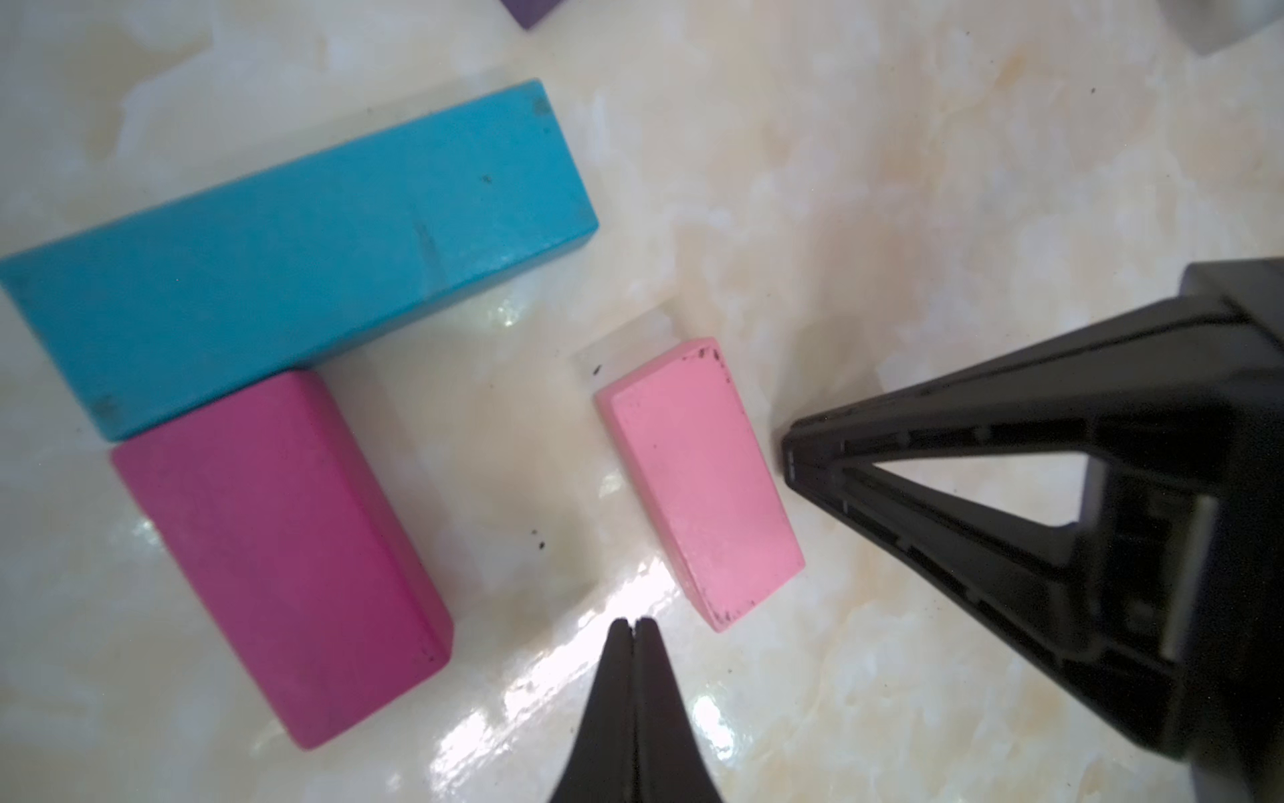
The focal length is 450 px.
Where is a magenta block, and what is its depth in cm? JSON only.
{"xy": [251, 483], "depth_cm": 7.7}
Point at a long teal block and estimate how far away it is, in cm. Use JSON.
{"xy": [216, 291], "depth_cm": 7.4}
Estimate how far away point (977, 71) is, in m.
0.142
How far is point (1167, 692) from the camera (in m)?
0.070
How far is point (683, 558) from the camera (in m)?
0.104
